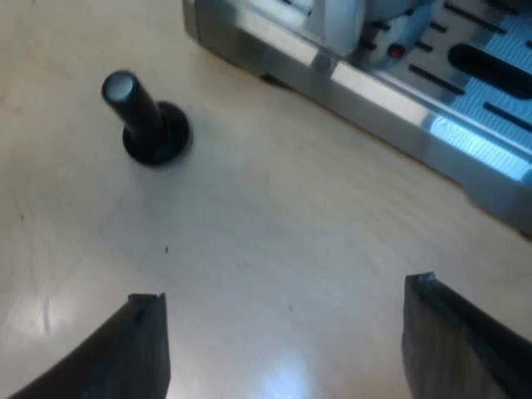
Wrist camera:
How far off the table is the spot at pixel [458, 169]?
3.2 cm

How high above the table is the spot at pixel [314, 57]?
5.3 cm

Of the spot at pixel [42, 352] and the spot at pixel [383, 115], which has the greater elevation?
The spot at pixel [383, 115]

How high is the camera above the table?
32.9 cm

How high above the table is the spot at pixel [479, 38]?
5.6 cm

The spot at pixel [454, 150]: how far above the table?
4.5 cm

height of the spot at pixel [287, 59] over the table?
4.6 cm

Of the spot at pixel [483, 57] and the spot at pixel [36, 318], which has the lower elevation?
The spot at pixel [36, 318]

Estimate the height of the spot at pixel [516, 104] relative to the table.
5.6 cm

